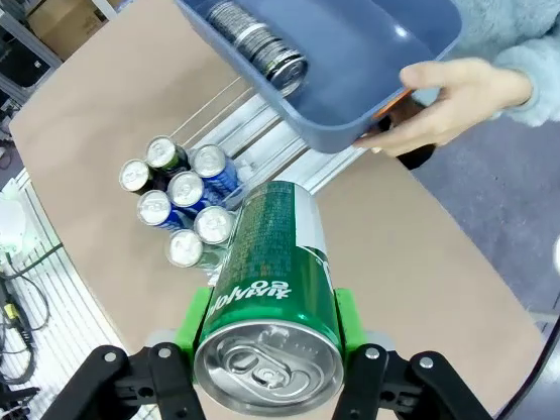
<question>I'd like the distance from the camera to point column 436, row 26.</question>
<answer>Approximately 32.1 cm</answer>
<question>For the green can at pixel column 271, row 290 and point column 439, row 63, whose distance to the camera is larger?</question>
<answer>Point column 439, row 63</answer>
<question>Tell me the distance from the viewpoint to point column 511, row 161.</question>
<answer>Approximately 149.9 cm</answer>
<question>How far away from the viewer does point column 160, row 144 sit?</question>
<answer>Approximately 53.5 cm</answer>
<question>Estimate the distance from the camera to point column 395, row 418.</question>
<answer>Approximately 53.9 cm</answer>
<question>Looking at this photo, is point column 128, row 269 farther from the camera than point column 142, row 356?</question>
<answer>Yes</answer>
